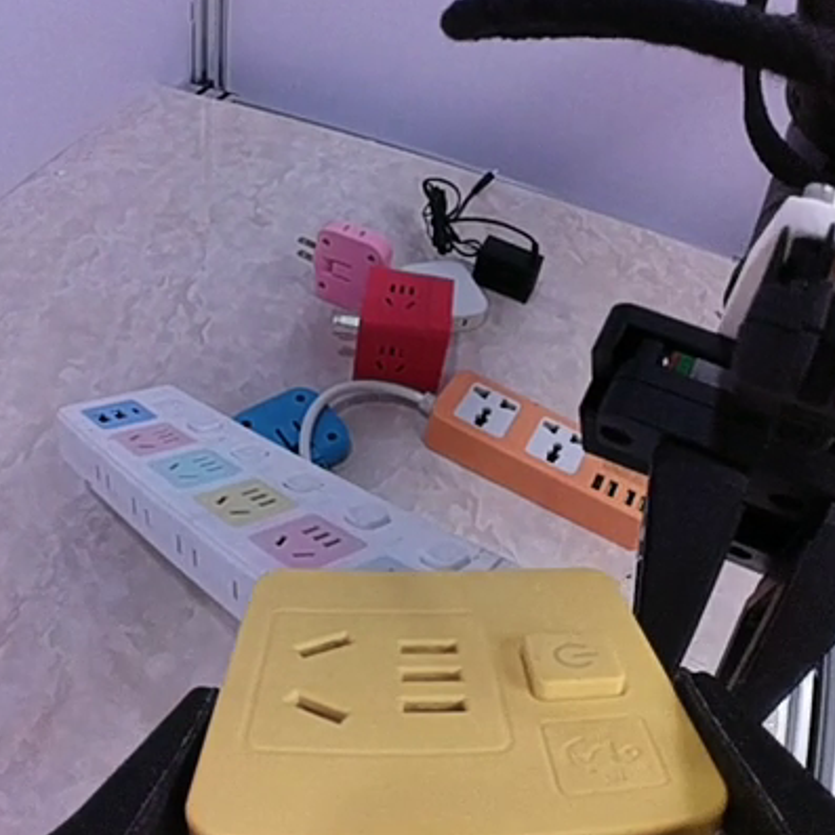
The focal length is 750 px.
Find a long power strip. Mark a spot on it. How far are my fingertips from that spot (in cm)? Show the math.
Where the fingertips would meet: at (448, 718), depth: about 9.4 cm
Long power strip: at (486, 428), depth: about 45.7 cm
Ahead = object depth - fingertip depth = 45.7 - 9.4 = 36.3 cm
Right of the fingertips: about 2.8 cm
Down from the fingertips: about -0.3 cm
Total distance = sqrt(ahead^2 + right^2 + down^2) = sqrt(36.3^2 + 2.8^2 + (-0.3)^2) = 36.4 cm
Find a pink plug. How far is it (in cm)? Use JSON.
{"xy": [350, 249], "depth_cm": 51.9}
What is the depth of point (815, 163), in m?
0.164
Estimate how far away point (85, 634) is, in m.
0.346
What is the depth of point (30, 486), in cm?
40.1
